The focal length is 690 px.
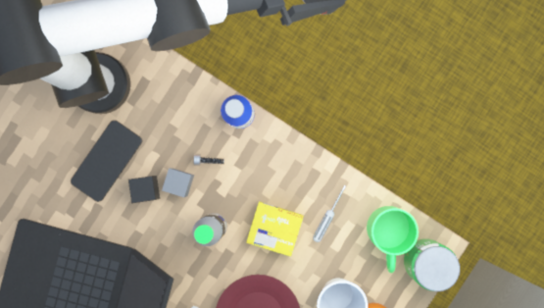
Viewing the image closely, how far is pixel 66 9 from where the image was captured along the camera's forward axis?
33.70 inches

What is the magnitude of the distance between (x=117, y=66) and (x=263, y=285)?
477 millimetres

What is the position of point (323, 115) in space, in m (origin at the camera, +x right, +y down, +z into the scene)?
(0.143, -0.106, 1.907)

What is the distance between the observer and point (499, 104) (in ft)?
6.212

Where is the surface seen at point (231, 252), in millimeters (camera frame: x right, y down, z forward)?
(-74, 182, 1279)

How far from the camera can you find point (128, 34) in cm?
89.0

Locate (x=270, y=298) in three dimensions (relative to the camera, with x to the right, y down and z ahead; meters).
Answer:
(-0.004, 0.266, 1.272)

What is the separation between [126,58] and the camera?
129.1cm

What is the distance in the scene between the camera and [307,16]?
3.414ft

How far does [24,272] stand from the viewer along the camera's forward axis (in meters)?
1.278

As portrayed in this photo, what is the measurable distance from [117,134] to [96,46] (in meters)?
0.413

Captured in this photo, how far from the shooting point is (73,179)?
4.205 ft

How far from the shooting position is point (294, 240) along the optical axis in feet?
4.091

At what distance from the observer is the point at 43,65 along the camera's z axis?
33.05 inches
